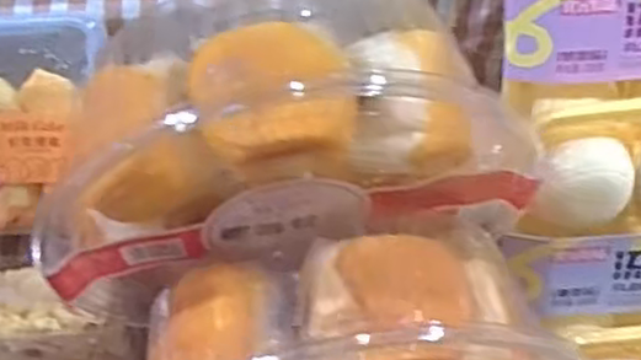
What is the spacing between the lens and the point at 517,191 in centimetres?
42.5

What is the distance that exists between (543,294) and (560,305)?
0.02 meters

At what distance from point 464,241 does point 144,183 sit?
0.17m

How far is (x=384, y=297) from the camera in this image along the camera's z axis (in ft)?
1.34

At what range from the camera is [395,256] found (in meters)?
0.41

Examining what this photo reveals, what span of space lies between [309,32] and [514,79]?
0.598 feet

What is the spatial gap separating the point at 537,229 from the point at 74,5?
0.30 metres

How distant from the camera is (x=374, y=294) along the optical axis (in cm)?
41.0

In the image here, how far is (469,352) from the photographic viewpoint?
425 mm

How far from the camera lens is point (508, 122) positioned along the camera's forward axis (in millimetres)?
405

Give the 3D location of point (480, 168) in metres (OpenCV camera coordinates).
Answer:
(0.074, -0.005, 0.411)

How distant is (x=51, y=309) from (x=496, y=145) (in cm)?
26.3

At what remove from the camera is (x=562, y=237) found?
19.54 inches

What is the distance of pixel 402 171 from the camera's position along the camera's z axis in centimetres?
40.4

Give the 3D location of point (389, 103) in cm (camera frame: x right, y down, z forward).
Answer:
(3.1, -3.4, 38.9)

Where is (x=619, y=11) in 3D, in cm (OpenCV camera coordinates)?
(16.4, -9.3, 48.3)

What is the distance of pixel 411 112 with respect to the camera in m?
0.39
